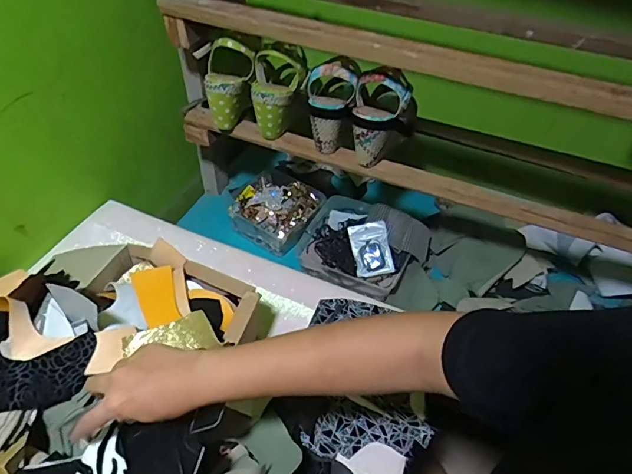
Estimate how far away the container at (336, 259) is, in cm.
88.5
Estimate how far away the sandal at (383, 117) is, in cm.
69.4
